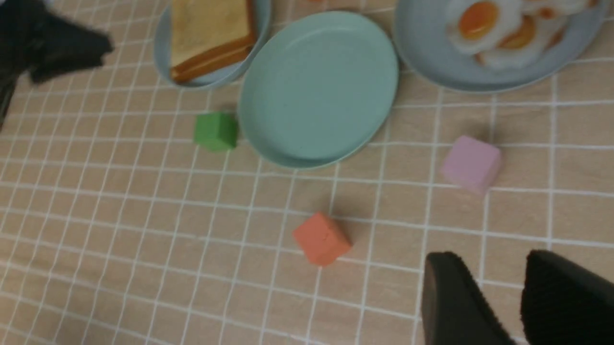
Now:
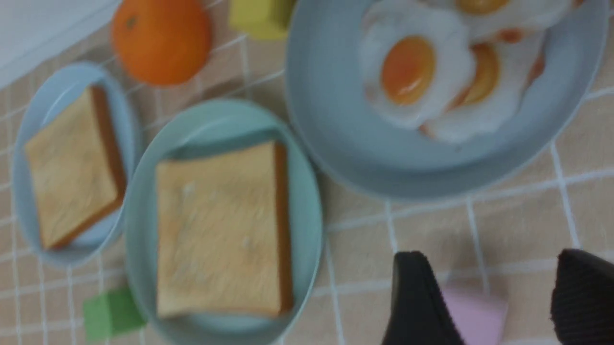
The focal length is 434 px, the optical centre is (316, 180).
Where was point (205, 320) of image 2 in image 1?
[281, 153]
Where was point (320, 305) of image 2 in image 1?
[372, 154]
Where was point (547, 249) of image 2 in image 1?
[534, 137]
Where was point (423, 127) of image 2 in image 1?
[478, 56]
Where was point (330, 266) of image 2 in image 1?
[387, 130]
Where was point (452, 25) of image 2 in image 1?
[515, 1]
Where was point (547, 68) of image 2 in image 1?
[562, 39]
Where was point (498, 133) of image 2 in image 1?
[523, 68]
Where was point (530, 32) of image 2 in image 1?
[559, 14]
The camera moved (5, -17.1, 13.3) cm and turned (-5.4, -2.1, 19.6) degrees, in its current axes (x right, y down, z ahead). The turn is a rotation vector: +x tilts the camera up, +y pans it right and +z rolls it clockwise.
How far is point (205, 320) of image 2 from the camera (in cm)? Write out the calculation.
Match in image 1: (281, 153)
Lens distortion: small
Corrected for the turn = (281, 153) rotated by (5.4, 2.1, -19.6) degrees = (282, 123)
Shift in y = 123 − 320 = -197 px
Pixels from centre = 123 − 180 = -57 px
Depth = (focal length × move down − pixels from centre × move ahead) ÷ shift = (434 × (-17.1) − (-57) × 13.3) ÷ (-197) = (-7421.4 − (-758.1)) ÷ (-197) = -6663.3 ÷ (-197) = 33.8 cm
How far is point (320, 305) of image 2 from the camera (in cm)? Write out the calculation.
Match in image 1: (372, 154)
Lens distortion: small
Corrected for the turn = (372, 154) rotated by (5.4, 2.1, -19.6) degrees = (370, 93)
Shift in y = 93 − 305 = -212 px
Pixels from centre = 93 − 180 = -87 px
Depth = (focal length × move down − pixels from centre × move ahead) ÷ shift = (434 × (-17.1) − (-87) × 13.3) ÷ (-212) = (-7421.4 − (-1157.1)) ÷ (-212) = -6264.3 ÷ (-212) = 29.5 cm
